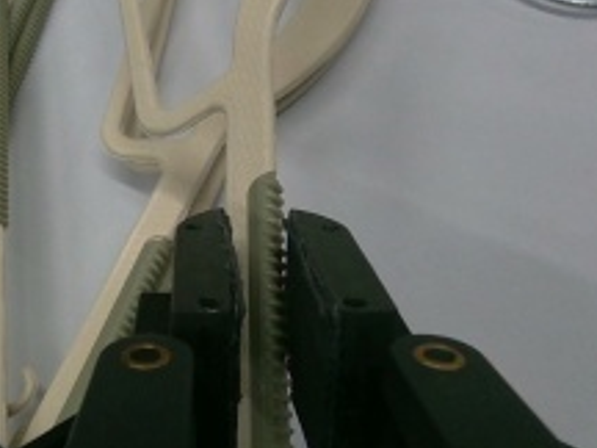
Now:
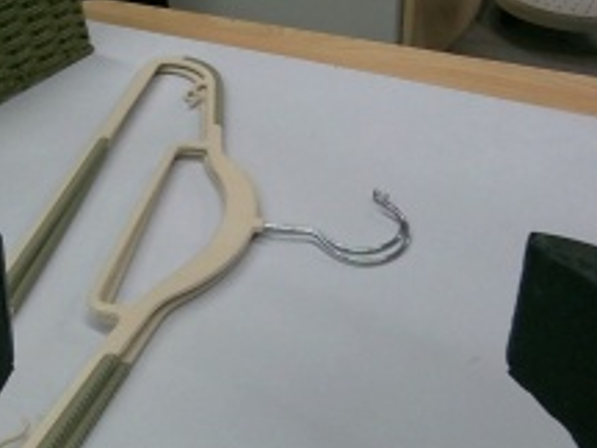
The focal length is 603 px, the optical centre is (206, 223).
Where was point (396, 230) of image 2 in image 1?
out of view
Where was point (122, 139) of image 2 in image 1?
out of view
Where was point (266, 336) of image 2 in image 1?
[435, 169]
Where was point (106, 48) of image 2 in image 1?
out of view
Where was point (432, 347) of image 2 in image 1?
out of view
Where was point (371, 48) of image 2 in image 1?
out of view
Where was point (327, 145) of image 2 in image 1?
out of view
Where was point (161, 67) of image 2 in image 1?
out of view
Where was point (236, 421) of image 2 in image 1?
hidden
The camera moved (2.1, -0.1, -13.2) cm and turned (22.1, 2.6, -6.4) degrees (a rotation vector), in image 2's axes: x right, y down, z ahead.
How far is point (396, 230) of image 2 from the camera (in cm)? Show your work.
Same point in image 1: out of view, so can't triangulate
Estimated depth ≈ 32.4 cm
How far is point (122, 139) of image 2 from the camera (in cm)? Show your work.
Same point in image 1: out of view, so can't triangulate
Estimated depth ≈ 43.5 cm
